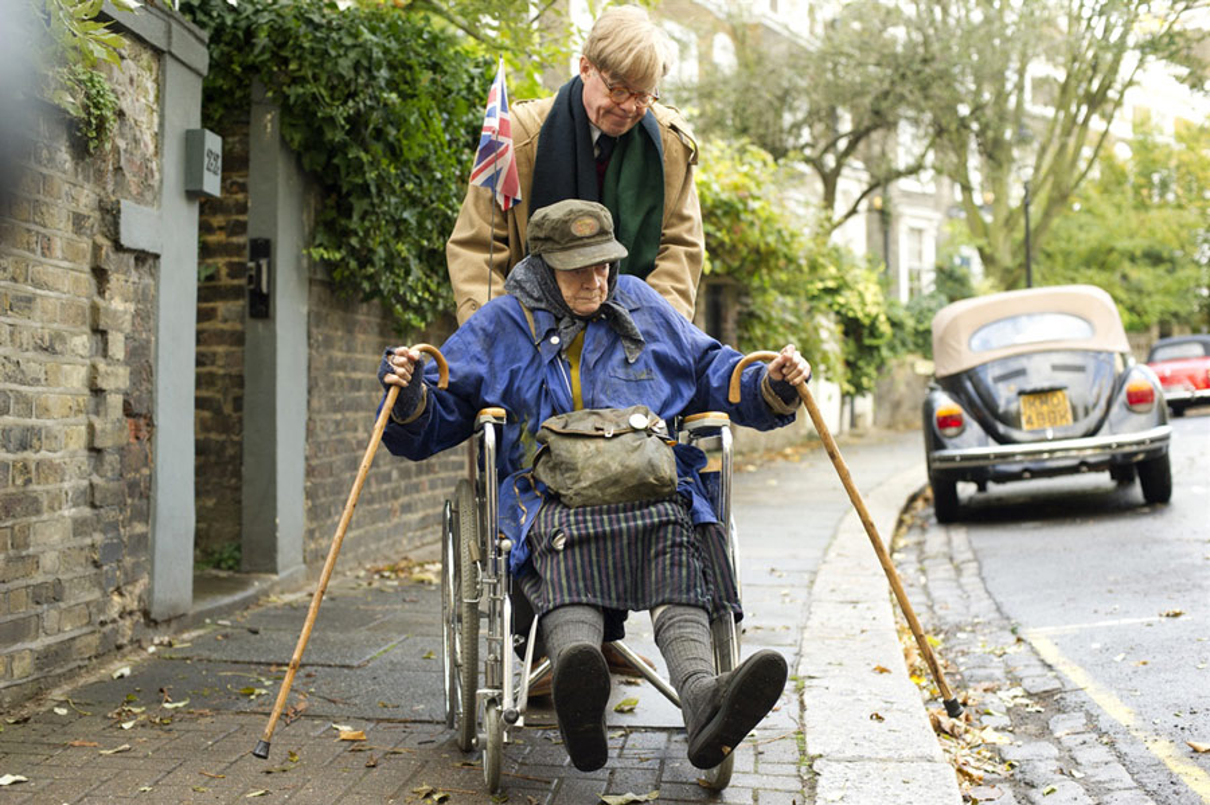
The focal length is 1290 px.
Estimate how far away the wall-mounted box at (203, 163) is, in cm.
567.6
